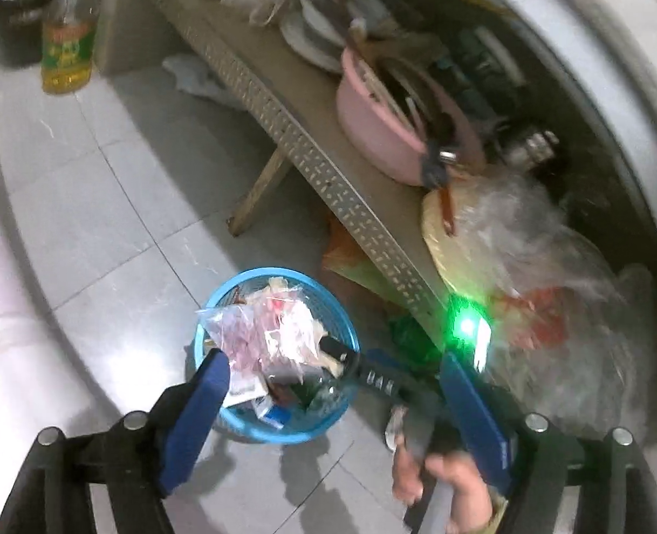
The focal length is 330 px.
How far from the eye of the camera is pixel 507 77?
0.465 metres

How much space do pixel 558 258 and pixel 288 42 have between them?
21.38 inches

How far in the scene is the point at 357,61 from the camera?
0.385 meters

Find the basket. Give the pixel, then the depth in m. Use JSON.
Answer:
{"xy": [223, 294], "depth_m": 0.430}

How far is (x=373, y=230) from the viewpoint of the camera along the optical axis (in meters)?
0.434

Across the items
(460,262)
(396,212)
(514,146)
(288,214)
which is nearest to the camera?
(460,262)

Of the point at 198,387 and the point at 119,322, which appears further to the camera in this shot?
the point at 119,322

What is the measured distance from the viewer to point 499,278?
1.239ft

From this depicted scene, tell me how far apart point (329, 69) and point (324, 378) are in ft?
1.576

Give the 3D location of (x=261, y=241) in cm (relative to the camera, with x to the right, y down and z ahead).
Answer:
(-15.2, -5.9, 74.7)

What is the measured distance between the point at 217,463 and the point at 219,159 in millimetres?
686

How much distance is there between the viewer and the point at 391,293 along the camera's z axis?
0.695 m

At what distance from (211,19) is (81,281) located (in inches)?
20.81

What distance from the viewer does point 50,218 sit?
1.626ft

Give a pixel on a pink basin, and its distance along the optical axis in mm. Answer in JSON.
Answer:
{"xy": [380, 124], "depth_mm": 378}

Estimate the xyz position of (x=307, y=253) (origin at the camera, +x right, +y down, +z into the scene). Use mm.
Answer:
(-51, -32, 800)

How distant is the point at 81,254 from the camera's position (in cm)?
51.5

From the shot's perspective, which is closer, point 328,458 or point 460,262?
point 460,262

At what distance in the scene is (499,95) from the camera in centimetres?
50.7
